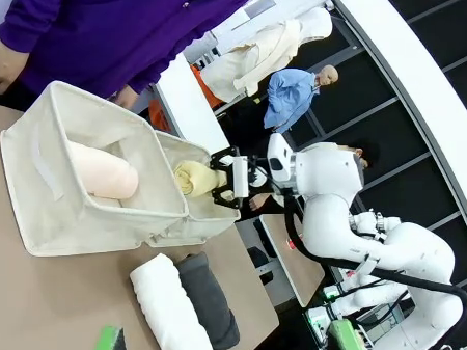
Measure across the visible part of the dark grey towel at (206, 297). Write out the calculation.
True span ≈ 20.3 cm
Endpoints: (188, 256), (229, 347)
Span in pixels = √((229 - 188)² + (347 - 256)²) = 100 px
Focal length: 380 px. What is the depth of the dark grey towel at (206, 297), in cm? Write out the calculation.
Distance = focal length × true span / span in pixels = 380 × 20.3 / 100 = 77.1 cm
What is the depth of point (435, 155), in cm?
374.2
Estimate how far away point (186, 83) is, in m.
1.697
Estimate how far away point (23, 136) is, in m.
0.496
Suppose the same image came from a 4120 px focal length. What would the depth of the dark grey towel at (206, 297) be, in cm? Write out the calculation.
Distance = focal length × true span / span in pixels = 4120 × 20.3 / 100 = 836.4 cm
